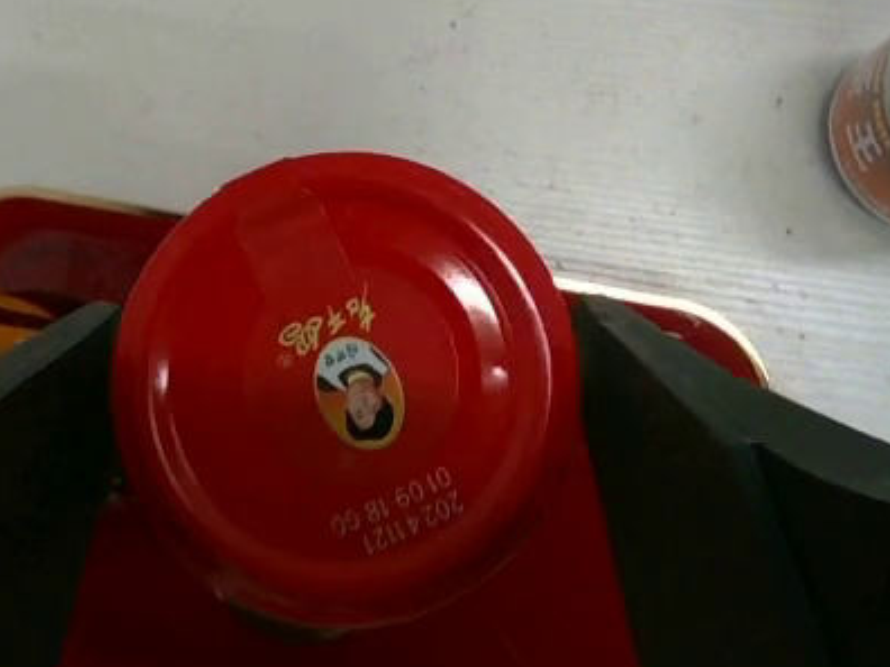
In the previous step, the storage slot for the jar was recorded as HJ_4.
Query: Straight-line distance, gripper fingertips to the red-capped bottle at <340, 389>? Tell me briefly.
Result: The red-capped bottle at <340, 389> sits 3.2 cm from the gripper's fingertips.
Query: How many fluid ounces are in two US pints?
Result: Two US pints are 32 US fluid ounces.
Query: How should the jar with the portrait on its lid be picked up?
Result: Grip its sides firmly, keeping it upright.
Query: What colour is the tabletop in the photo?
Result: The tabletop is white.
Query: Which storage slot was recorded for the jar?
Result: The recorded storage slot was HJ_4.
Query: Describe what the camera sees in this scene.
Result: A jar with a round red lid, seen from above, sits between two dark gripper fingers over a red tray with a gold-coloured rim. The tray rests on a pale surface with small dark specks. Part of a round, brownish-orange container shows at the upper right edge.
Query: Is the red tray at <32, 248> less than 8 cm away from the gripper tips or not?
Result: no
